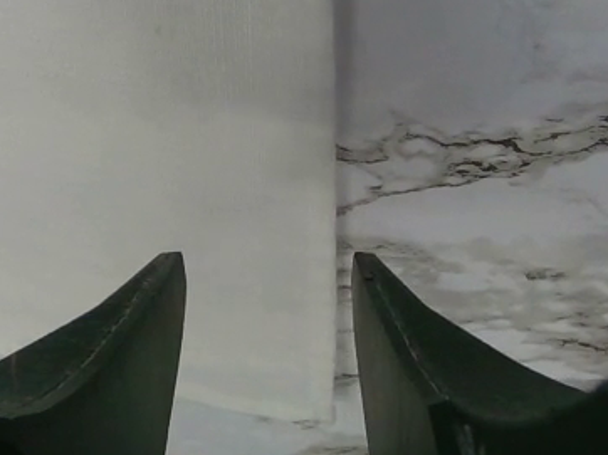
Can you tell how far the surface at <340, 183> is from the camera? Round it.
18 centimeters

Quick one: the surface at <232, 106> or the surface at <257, 215>, which is farther out from the camera?
the surface at <257, 215>

Check if the surface at <424, 358> is closer to camera than the surface at <588, 323>.
yes

